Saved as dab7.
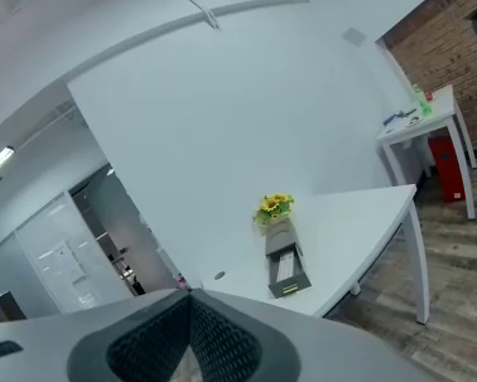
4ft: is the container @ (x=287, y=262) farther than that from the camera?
nope

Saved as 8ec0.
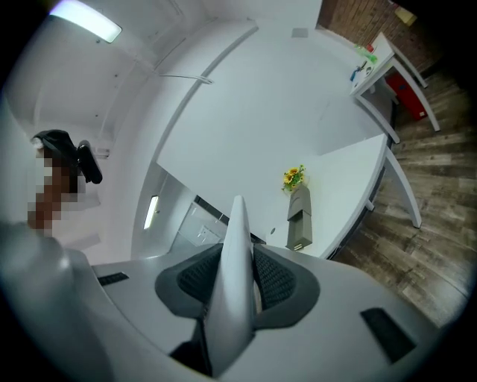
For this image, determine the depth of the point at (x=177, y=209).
about 11.2ft

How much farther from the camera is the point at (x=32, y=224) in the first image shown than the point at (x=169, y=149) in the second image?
3.1ft

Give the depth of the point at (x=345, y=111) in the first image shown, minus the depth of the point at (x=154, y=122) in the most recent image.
1.1ft

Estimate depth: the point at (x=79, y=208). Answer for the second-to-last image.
about 8.0ft

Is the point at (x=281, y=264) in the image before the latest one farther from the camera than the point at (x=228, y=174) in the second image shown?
nope

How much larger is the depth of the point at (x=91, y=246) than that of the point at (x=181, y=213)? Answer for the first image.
about 4.8ft

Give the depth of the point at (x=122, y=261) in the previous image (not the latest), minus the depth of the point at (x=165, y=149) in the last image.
5.7ft

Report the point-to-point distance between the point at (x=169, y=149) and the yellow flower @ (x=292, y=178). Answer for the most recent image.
about 4.0ft

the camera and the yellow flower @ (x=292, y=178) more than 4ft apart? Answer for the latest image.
nope

